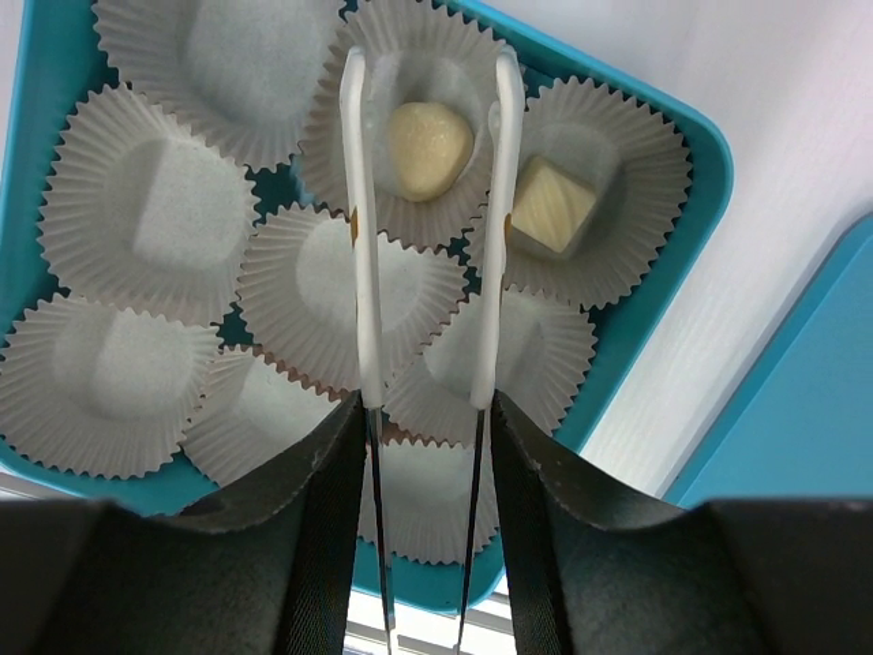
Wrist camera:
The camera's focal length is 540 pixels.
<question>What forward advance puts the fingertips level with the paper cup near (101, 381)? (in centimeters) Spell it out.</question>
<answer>Four centimetres.</answer>
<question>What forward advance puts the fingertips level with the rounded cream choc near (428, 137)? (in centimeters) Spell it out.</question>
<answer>Eight centimetres.</answer>
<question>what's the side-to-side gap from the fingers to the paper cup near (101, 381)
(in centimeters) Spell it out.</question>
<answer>Left: thirteen centimetres.</answer>
